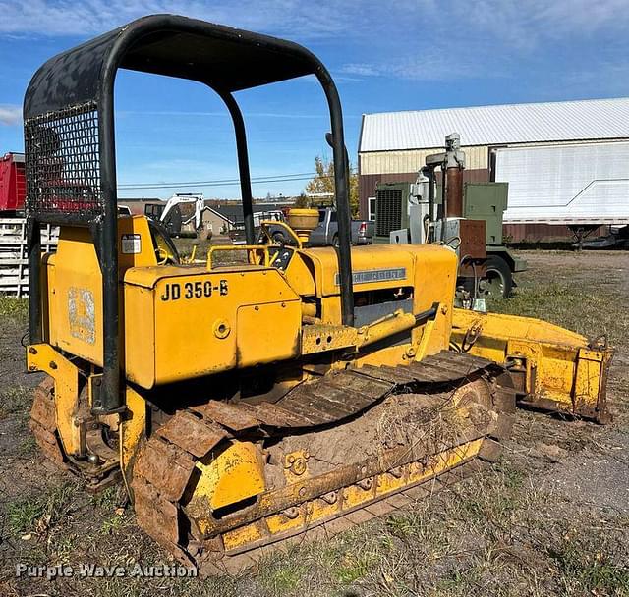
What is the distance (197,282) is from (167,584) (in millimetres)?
1653

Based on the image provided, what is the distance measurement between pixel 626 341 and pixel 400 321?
235 inches

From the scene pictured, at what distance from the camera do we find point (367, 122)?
129 ft

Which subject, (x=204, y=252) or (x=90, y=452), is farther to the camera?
(x=204, y=252)

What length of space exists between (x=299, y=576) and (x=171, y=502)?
0.84m

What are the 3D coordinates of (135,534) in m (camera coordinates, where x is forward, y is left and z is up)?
(4.04, 1.12, -1.47)

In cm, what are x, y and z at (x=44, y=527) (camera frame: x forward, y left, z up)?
(416, 173, -147)

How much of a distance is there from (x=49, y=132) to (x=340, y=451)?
2.73 metres

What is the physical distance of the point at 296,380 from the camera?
4.56m

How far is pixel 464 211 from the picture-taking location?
661 inches

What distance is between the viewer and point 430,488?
477 centimetres

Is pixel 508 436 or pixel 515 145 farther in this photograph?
pixel 515 145

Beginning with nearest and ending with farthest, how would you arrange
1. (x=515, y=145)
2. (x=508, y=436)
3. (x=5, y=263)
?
(x=508, y=436), (x=5, y=263), (x=515, y=145)

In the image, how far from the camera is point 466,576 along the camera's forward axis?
3637 millimetres

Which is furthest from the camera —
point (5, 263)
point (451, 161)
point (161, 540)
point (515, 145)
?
point (515, 145)

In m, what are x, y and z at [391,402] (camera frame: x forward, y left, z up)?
(4.69, -0.56, -0.75)

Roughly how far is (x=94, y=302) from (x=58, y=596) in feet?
5.28

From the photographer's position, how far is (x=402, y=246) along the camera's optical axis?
5574 millimetres

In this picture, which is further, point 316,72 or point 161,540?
point 316,72

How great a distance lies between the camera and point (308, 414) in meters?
4.07

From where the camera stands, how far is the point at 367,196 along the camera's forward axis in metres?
35.6

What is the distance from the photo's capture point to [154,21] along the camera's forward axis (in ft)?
10.9

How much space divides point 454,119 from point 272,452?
36.7m
